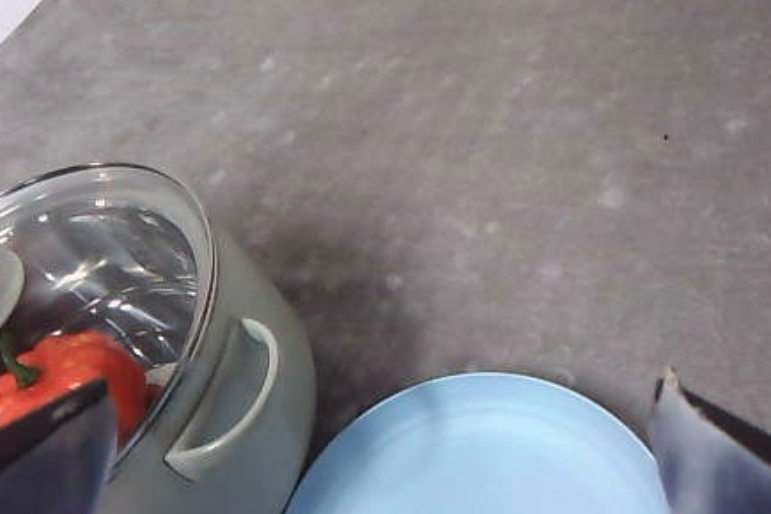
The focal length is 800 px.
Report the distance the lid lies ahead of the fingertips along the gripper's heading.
About 20.4 cm along the axis.
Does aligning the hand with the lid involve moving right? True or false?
false
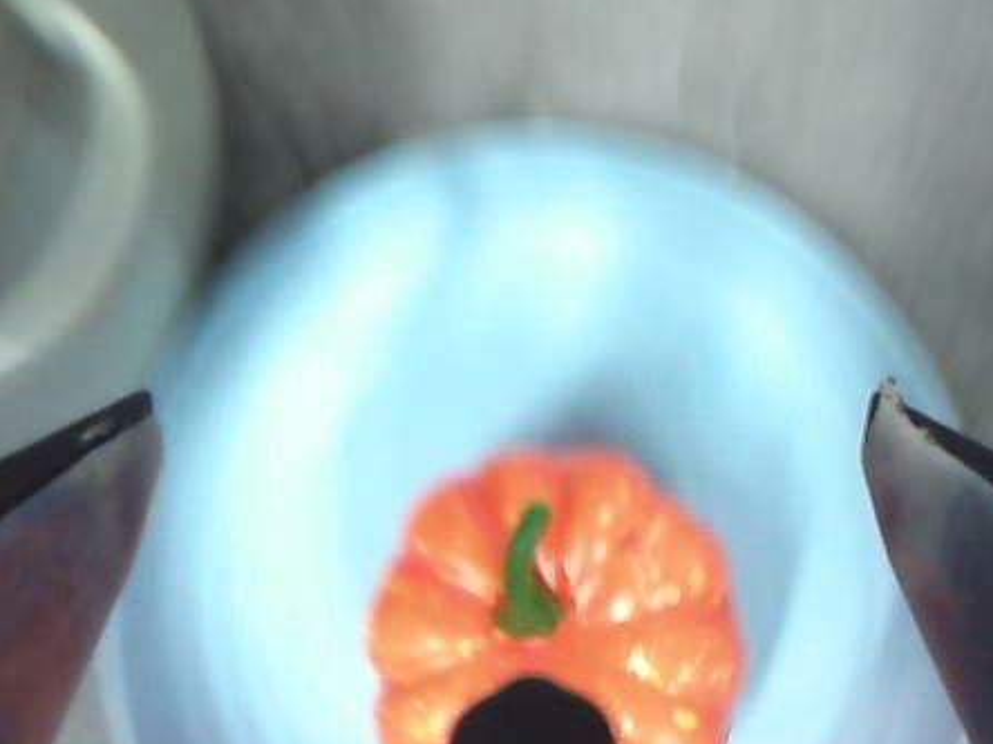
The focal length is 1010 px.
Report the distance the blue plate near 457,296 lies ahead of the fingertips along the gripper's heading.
About 13.3 cm along the axis.
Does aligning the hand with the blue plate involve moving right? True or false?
false
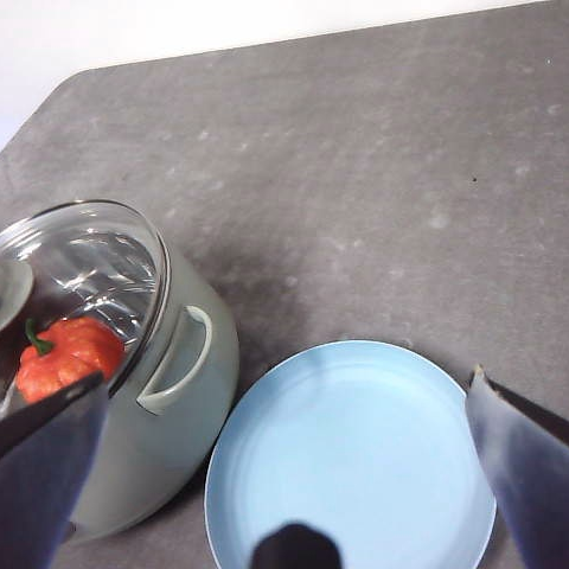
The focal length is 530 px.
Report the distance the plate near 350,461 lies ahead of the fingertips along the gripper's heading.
About 19.6 cm along the axis.
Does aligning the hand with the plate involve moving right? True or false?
true
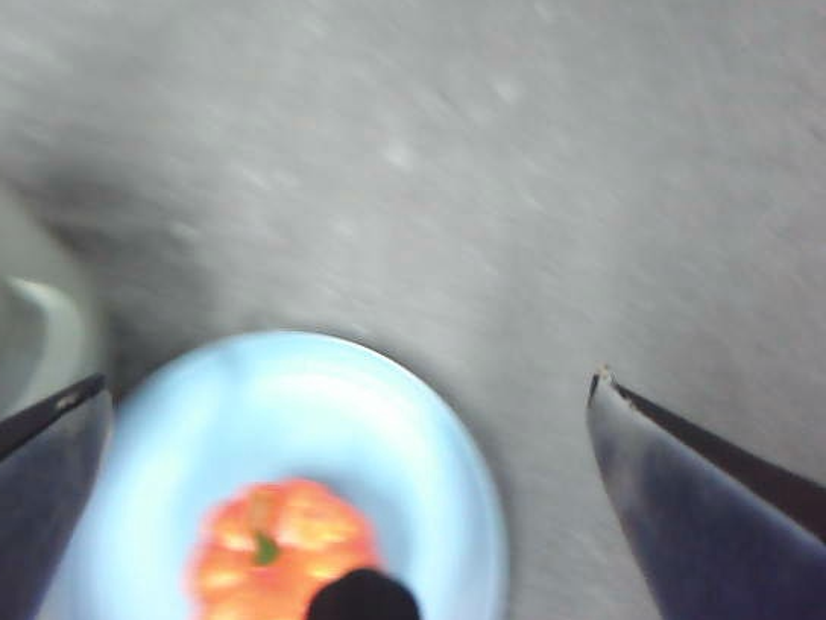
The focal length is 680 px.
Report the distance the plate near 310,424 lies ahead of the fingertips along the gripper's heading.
About 18.2 cm along the axis.
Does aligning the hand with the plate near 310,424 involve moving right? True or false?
false
